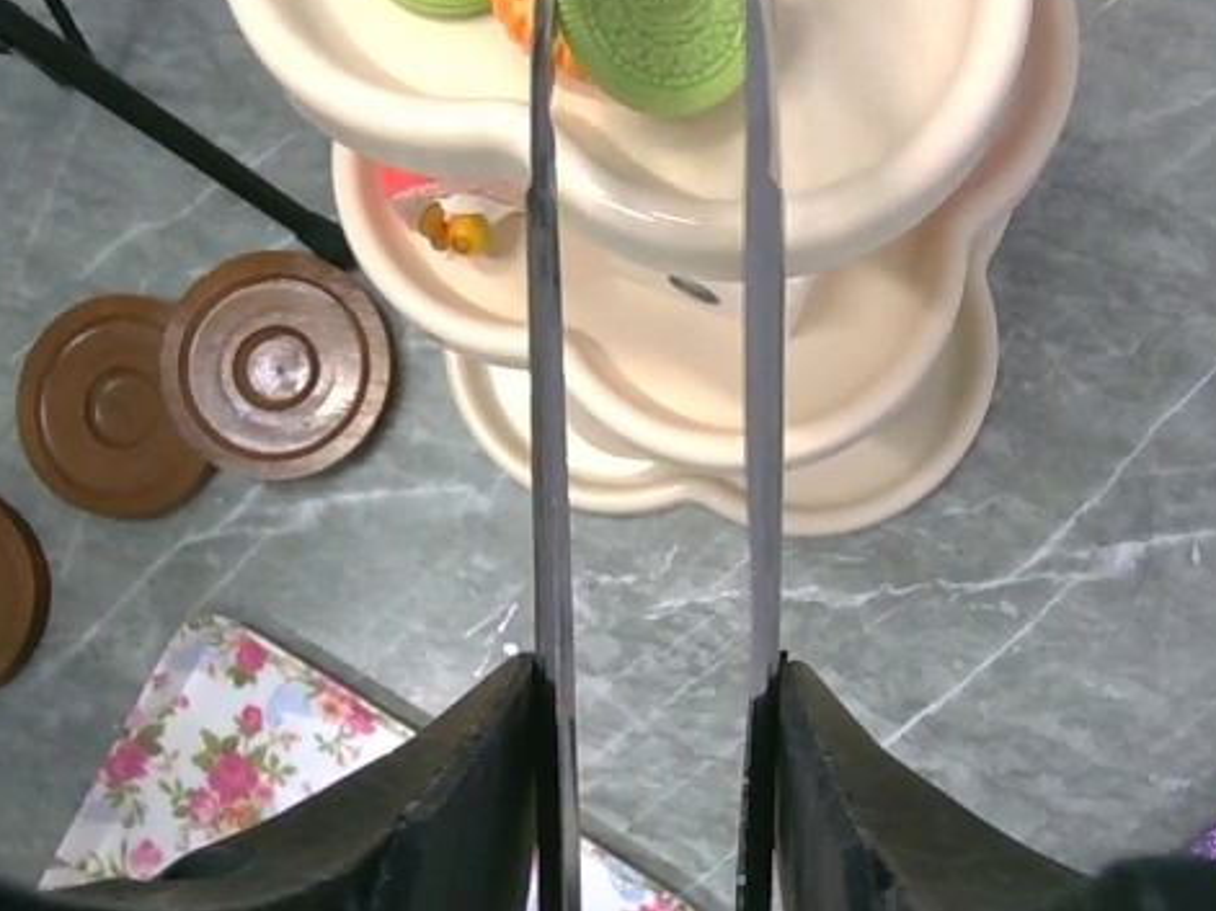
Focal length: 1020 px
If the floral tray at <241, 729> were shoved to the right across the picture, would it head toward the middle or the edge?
the middle
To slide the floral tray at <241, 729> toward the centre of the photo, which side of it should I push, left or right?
left
